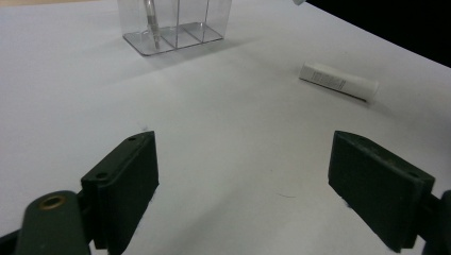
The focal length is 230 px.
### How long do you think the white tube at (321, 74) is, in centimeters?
9.1 cm

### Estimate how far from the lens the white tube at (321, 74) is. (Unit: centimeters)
28.0 cm

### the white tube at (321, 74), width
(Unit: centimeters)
2.2 cm

